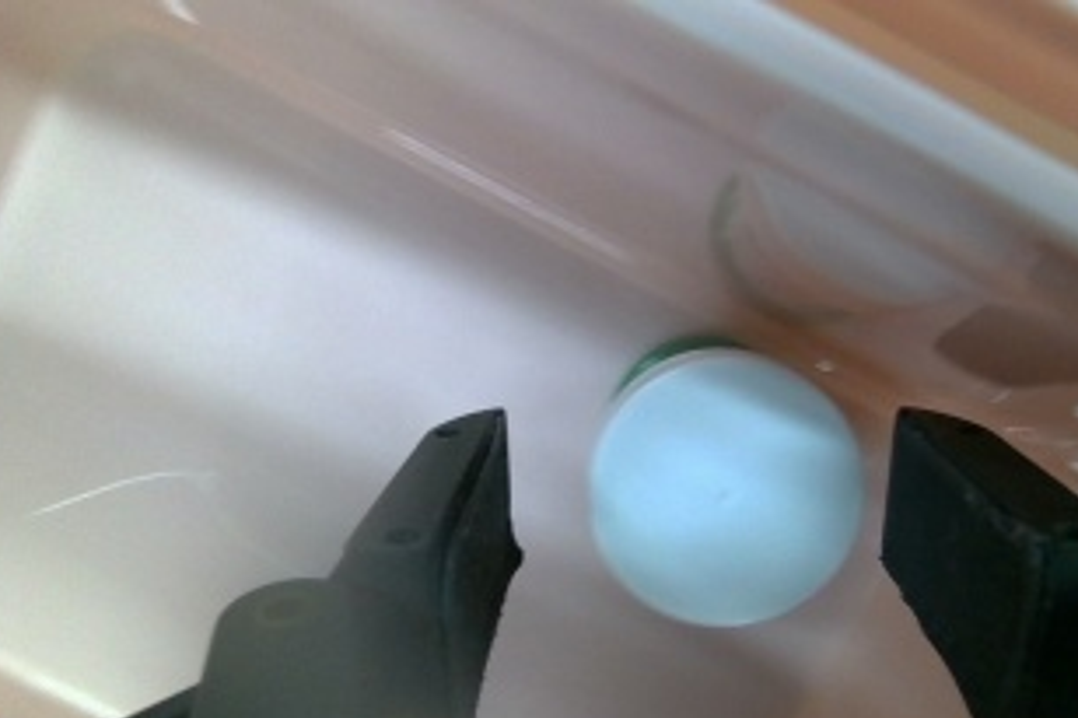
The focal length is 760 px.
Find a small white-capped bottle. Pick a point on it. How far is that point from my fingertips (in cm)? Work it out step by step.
Where the fingertips would meet: pixel (692, 464), depth ≈ 11.2 cm
Small white-capped bottle: pixel (726, 485), depth ≈ 10.6 cm
Ahead = object depth - fingertip depth = 10.6 - 11.2 = -0.6 cm
Right of the fingertips ≈ 0.4 cm
Down from the fingertips ≈ 0.3 cm
Distance = √(ahead² + right² + down²) = √((-0.6)² + 0.4² + 0.3²) = 0.8 cm
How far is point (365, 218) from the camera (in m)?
0.160
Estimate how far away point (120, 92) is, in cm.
15.8
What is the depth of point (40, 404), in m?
0.165
